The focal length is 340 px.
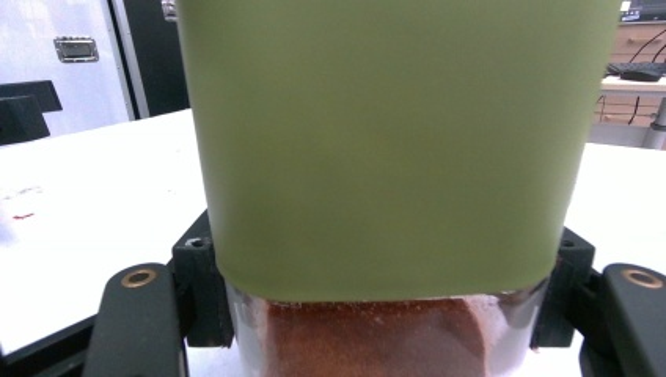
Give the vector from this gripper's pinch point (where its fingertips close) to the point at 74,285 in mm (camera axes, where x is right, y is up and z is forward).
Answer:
(-139, -40, 58)

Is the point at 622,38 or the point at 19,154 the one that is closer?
the point at 19,154

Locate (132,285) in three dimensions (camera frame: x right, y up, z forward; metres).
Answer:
(-0.038, -0.018, 0.065)

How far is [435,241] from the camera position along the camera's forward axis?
0.149 ft

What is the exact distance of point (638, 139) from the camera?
1298 mm

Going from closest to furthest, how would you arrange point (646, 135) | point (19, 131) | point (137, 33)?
point (19, 131), point (646, 135), point (137, 33)

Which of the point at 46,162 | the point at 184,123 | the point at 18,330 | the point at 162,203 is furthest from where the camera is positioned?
the point at 184,123

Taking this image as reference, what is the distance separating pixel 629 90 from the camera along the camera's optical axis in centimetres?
95.1

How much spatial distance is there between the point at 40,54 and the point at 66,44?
110mm

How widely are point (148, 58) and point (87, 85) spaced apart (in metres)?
0.317

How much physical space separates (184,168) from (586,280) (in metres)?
0.316

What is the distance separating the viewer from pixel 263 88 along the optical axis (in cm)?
3.5

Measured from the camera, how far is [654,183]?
0.268 m

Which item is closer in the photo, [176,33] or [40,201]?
[40,201]

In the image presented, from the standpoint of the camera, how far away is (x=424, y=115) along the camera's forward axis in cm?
3.9

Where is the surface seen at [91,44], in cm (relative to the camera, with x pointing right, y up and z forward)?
(-108.6, 65.2, 152.8)

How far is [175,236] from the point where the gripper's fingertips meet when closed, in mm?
148

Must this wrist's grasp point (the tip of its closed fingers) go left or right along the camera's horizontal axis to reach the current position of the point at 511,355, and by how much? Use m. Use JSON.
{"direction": "right", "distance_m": 0.019}

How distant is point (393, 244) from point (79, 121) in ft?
6.297

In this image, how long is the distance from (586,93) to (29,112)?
24.7 cm

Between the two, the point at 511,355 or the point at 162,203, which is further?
the point at 162,203

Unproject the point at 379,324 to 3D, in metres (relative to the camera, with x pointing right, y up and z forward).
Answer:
(0.007, -0.019, 0.047)

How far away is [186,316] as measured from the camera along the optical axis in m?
0.071

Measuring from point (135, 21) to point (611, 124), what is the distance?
2148mm

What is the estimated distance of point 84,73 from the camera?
1.525 m

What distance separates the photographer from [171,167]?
12.81 inches

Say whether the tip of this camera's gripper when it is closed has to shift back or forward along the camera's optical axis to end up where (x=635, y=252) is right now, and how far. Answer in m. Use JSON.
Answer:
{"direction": "forward", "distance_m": 0.075}
